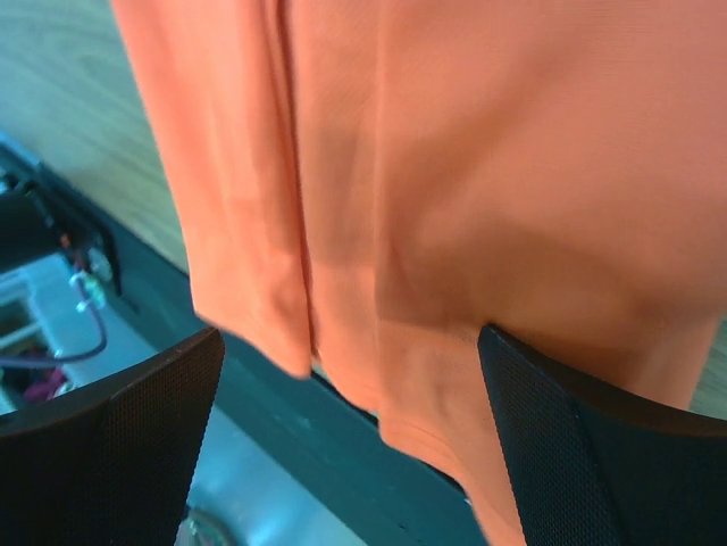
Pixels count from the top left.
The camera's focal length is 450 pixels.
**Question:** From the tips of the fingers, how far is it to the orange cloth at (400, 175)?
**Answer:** 5.4 cm.

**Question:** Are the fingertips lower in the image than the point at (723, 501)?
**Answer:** No.

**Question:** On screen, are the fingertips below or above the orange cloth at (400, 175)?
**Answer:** Below.

